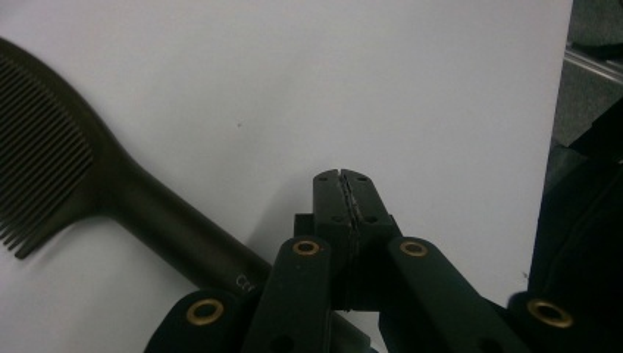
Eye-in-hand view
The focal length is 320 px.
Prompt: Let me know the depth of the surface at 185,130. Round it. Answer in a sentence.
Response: The depth of the surface at 185,130 is 13 cm.

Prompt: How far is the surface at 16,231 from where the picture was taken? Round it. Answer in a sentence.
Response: In camera coordinates, the surface at 16,231 has a depth of 10 cm.

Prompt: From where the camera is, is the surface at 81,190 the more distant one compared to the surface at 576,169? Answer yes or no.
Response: no

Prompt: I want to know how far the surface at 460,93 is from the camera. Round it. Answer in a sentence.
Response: The depth at the surface at 460,93 is 15 cm.

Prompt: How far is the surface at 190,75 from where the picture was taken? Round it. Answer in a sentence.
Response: The camera is separated from the surface at 190,75 by 14 cm.

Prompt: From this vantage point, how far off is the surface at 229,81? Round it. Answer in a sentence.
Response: The camera is separated from the surface at 229,81 by 14 cm.

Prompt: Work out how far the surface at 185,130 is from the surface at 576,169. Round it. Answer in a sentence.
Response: The direct distance between the surface at 185,130 and the surface at 576,169 works out to 33 cm.

